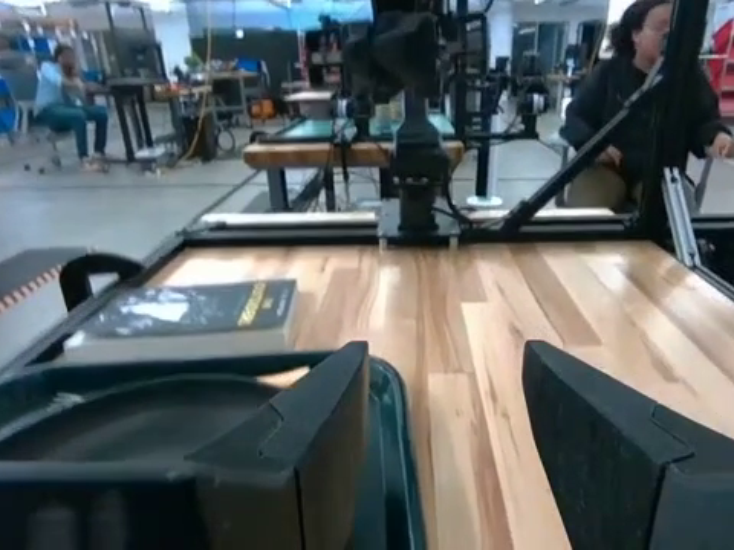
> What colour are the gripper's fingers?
The gripper's fingers are black.
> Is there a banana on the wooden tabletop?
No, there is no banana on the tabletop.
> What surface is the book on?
A wooden tabletop.
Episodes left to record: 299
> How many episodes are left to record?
There are 299 episodes left to record.
> What is the depth value of the table seen at (x=587, y=339), in inches?
Approximately 19.5 inches.
